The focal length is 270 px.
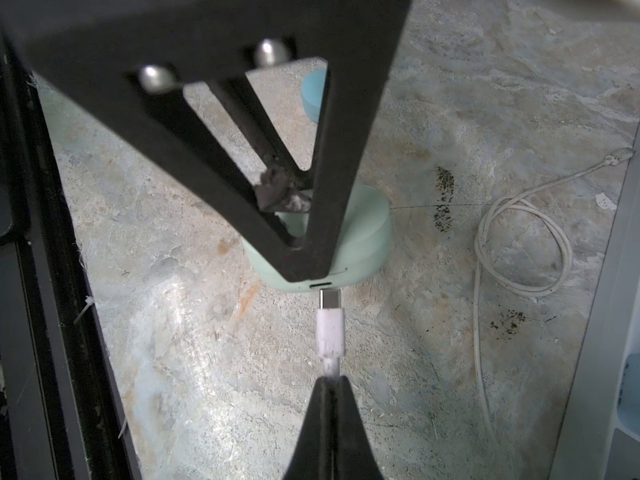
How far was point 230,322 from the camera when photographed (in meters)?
0.196

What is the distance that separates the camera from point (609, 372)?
0.164 metres

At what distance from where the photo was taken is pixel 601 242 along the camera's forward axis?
215 mm

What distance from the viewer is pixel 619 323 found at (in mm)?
173

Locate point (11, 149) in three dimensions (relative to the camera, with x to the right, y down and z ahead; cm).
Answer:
(-25.6, -7.0, 23.0)

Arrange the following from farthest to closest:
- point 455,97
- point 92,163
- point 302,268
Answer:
1. point 455,97
2. point 92,163
3. point 302,268

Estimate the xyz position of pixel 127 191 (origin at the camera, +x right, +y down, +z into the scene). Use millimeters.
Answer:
(-158, -38, 226)

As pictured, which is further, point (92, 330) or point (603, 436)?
point (92, 330)

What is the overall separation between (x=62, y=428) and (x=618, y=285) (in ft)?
1.261

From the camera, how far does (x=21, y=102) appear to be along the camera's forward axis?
0.818 feet

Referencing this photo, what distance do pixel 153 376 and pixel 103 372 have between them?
0.118 feet

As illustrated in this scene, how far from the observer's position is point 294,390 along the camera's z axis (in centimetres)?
18.4

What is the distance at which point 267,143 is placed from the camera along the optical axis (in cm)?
11.0

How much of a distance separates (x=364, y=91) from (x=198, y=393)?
0.202 metres

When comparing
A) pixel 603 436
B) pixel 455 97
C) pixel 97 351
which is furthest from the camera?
pixel 455 97

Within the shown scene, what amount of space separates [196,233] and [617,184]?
0.363 m

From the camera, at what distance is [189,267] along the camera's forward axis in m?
0.208

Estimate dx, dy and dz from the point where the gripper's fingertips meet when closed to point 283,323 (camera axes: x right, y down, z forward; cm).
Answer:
(-2.9, 0.7, 10.0)

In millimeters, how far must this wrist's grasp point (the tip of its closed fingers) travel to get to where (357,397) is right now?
102

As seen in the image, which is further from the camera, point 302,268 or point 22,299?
point 22,299

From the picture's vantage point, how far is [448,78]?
0.866ft

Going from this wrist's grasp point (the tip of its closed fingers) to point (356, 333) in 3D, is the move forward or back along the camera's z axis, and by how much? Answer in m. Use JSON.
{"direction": "forward", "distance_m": 0.099}

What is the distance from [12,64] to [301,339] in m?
0.359

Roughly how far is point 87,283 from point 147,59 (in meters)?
0.228

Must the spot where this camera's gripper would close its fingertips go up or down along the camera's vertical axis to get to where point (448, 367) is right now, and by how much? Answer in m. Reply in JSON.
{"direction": "down", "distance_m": 0.034}

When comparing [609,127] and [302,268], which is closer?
[302,268]

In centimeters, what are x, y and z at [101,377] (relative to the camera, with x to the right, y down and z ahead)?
(-15.0, 8.8, 19.0)
